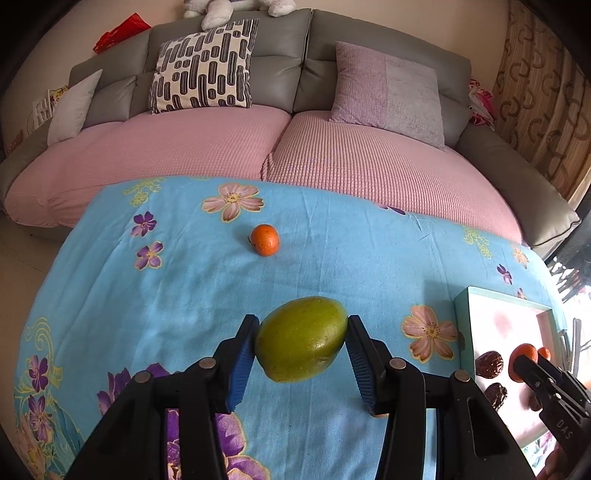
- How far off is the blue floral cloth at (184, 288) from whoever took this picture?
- 9 inches
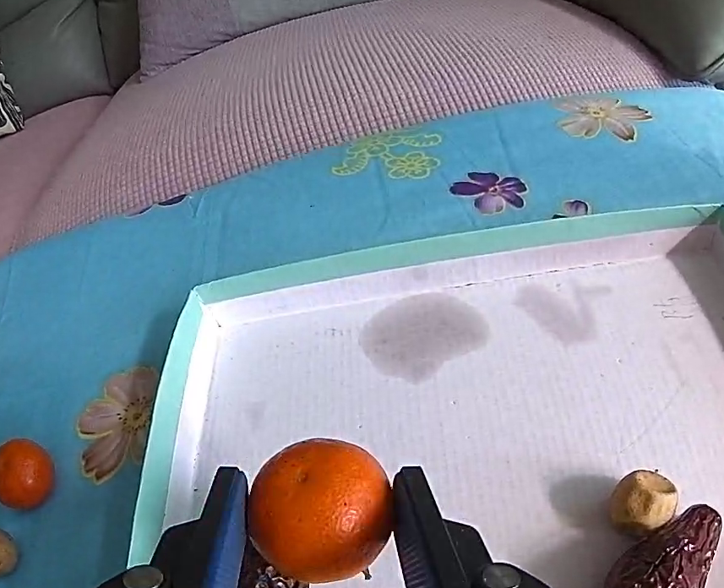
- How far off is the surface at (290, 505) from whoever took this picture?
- 4 inches
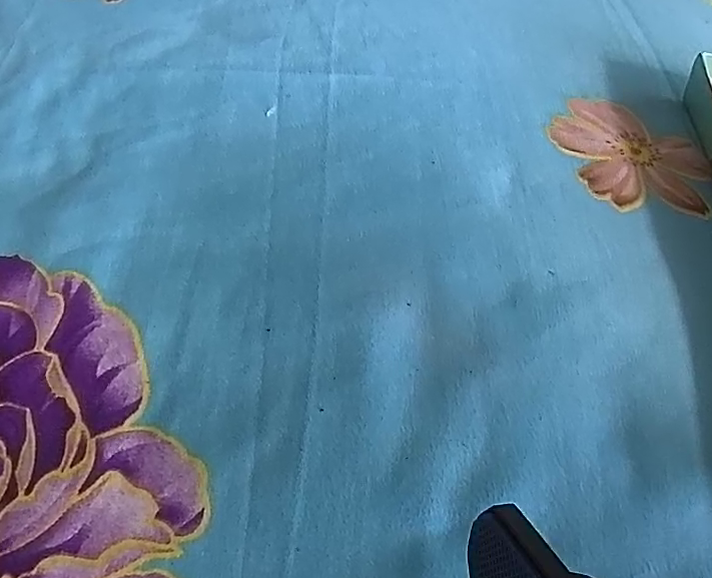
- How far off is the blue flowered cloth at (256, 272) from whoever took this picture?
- 8 inches
